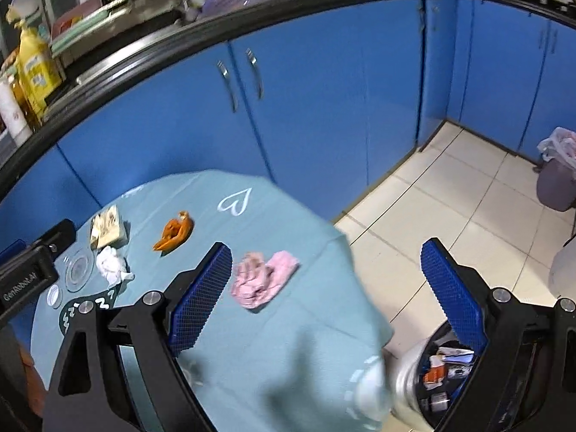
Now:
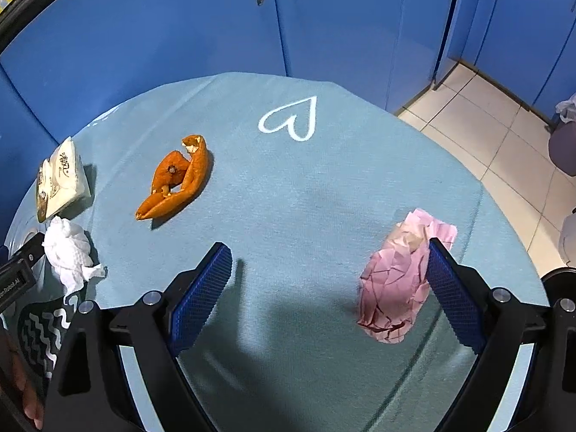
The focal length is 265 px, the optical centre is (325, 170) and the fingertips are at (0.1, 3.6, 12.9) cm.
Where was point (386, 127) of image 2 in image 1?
[285, 205]
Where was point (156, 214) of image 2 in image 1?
[164, 248]
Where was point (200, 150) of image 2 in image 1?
[186, 218]
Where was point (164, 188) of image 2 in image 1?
[168, 237]
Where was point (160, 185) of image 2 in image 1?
[166, 235]
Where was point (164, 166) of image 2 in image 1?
[168, 225]
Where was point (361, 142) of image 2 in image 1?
[268, 214]
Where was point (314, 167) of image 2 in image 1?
[240, 229]
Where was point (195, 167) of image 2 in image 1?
[184, 227]
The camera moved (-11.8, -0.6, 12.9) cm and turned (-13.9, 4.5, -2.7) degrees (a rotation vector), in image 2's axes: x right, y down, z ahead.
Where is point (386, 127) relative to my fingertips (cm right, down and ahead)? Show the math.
Same point in image 1: (285, 205)
Lens distortion: small
With the camera's turn undone = (285, 205) rotated by (13.9, -4.5, 2.7) degrees = (263, 138)
Parallax in x = 263 − 386 = -123 px
Pixels from centre = 263 − 325 = -62 px
Depth = (focal length × move right − pixels from centre × move ahead) / parallax = (265 × (-11.8) − (-62) × 12.9) / (-123) = (-3127 − (-799.8)) / (-123) = -2327.2 / (-123) = 18.9 cm
Right of the camera = (x − centre x) × depth / focal length = (386 − 325) × 18.9 / 265 = 4.4 cm
Down from the camera = (y − centre y) × depth / focal length = (127 − 170) × 18.9 / 265 = -3.1 cm
Offset = (right, down, depth) − fingertips = (4.4, -3.1, 18.9) − (0.1, 3.6, 12.9) = (4.3, -6.7, 6.0) cm
Would the fingertips close on that exact spot? no
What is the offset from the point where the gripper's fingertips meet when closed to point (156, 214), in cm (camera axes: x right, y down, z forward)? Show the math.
Same point in image 1: (164, 248)
Lens distortion: too large to triangulate
Estimated depth ≈ 13.6 cm
Right of the camera ≈ -10.3 cm
Down from the camera ≈ 2.7 cm
Offset = (right, down, depth) − fingertips = (-10.3, 2.7, 13.6) − (0.1, 3.6, 12.9) = (-10.4, -0.9, 0.7) cm
Would the fingertips close on that exact spot? no
